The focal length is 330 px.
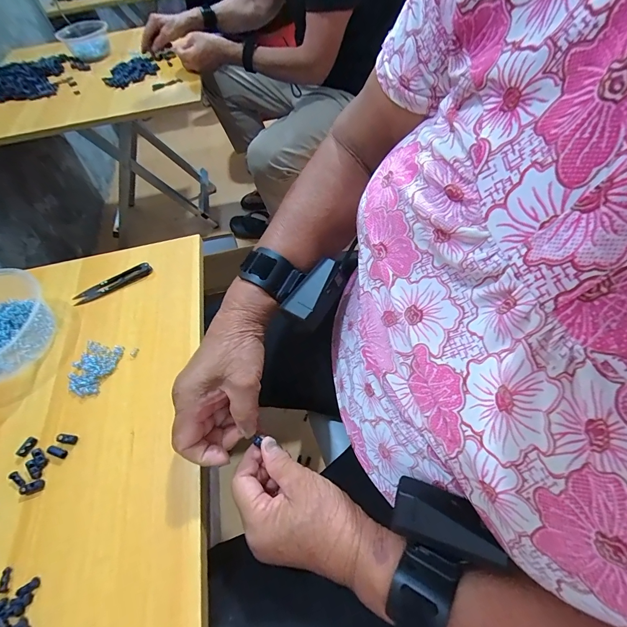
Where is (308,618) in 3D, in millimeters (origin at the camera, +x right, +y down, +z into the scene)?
(-4, 229, 250)

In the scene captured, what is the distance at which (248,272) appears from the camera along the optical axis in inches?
11.92

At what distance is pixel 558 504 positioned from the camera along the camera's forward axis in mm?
135

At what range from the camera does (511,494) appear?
0.15m

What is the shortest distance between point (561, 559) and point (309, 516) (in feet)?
0.53

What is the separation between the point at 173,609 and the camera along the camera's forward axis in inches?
10.05

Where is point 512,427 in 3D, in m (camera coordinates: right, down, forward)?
(0.088, 0.051, 0.149)

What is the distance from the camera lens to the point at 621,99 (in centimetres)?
12.0

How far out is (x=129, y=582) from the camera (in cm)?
26.6

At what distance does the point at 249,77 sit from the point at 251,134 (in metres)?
0.28

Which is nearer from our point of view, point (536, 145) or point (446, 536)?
point (536, 145)

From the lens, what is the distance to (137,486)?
30.1cm

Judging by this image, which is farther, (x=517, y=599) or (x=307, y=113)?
(x=307, y=113)

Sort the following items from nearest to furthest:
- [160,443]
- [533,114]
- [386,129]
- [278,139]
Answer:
[533,114] → [386,129] → [160,443] → [278,139]

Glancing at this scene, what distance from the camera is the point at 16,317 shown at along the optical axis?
40.9 centimetres

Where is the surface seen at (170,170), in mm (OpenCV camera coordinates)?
(-554, -552, 1289)

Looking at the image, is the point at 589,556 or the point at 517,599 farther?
the point at 517,599

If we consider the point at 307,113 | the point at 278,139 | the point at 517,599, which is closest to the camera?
the point at 517,599

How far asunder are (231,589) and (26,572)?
0.546 feet

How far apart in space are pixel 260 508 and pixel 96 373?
23.8 cm

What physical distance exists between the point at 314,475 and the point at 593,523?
19.1 cm

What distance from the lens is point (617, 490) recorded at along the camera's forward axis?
12.2cm

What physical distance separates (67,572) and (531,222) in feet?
1.34
